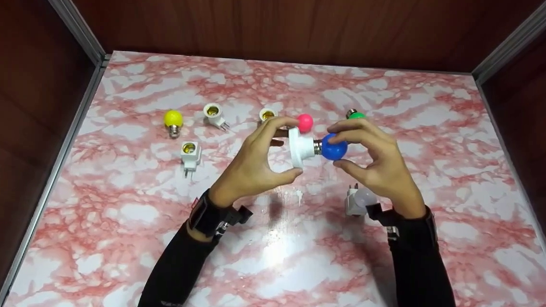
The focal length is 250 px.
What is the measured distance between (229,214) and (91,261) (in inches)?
13.25

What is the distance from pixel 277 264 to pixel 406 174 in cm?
30.6

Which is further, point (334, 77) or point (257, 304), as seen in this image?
point (334, 77)

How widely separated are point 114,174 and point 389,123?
713 mm

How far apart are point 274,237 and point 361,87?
501 millimetres

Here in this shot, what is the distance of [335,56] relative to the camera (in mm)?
803

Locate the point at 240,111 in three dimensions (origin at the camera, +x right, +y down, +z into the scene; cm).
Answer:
(-8.8, -11.2, 68.5)

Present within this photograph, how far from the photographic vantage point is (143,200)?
1.818 ft

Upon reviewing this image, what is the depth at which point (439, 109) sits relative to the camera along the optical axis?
0.74 metres

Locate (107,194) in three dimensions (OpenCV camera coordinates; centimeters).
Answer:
(-37.9, 9.4, 55.4)

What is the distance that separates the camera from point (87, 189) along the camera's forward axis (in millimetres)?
556

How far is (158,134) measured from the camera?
0.64 m

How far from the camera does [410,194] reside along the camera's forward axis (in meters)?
0.38

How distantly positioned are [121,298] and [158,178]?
25.2cm

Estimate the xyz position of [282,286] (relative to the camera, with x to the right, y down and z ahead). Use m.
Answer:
(0.018, 0.268, 0.500)

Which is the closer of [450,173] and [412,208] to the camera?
[412,208]

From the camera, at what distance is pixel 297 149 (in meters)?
0.40

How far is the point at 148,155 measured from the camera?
0.61 meters

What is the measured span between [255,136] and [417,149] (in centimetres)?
49.0

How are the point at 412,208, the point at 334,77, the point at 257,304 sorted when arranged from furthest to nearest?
the point at 334,77 → the point at 257,304 → the point at 412,208

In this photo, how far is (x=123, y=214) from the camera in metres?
0.54

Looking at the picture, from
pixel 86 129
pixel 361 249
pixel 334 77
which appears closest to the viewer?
pixel 361 249

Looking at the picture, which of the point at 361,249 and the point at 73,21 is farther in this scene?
the point at 73,21
